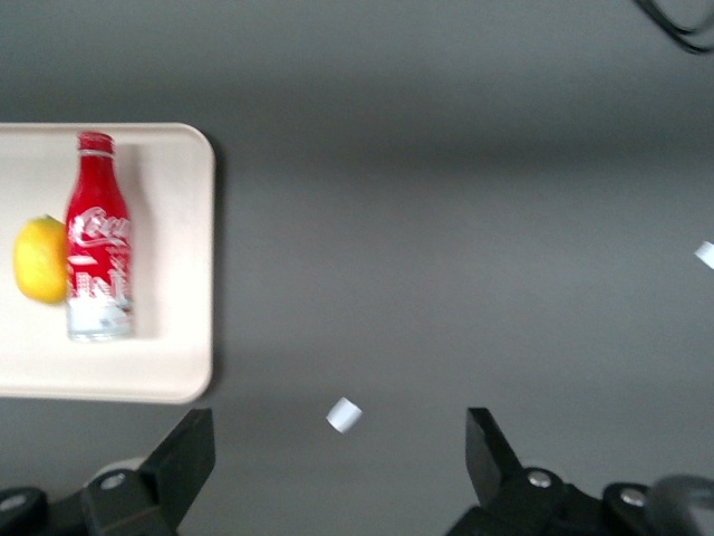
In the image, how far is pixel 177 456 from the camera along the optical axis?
114 millimetres

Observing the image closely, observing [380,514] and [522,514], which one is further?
[380,514]

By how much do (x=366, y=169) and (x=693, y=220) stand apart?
30.9 centimetres

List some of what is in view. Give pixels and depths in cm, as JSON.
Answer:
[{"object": "lemon", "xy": [41, 258], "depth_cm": 37.2}, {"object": "bottle", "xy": [98, 240], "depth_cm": 37.0}, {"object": "tray", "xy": [179, 268], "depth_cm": 41.3}]

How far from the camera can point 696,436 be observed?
0.397 meters

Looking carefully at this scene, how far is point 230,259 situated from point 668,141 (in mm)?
429

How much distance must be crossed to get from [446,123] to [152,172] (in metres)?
0.287

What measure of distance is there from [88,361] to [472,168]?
0.414m

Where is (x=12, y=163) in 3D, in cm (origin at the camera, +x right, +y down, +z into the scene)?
(-34.4, -10.3, 41.9)

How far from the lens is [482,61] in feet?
1.333

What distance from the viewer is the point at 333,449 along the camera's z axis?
16.10 inches

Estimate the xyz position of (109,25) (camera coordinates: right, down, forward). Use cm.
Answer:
(-24.8, -24.0, 41.9)

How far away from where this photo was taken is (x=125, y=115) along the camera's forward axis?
16.49 inches

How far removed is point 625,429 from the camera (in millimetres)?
400

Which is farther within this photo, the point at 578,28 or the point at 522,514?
the point at 578,28

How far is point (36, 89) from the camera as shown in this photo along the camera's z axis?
1.380ft

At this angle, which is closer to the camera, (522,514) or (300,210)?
(522,514)

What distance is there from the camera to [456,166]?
0.406 metres
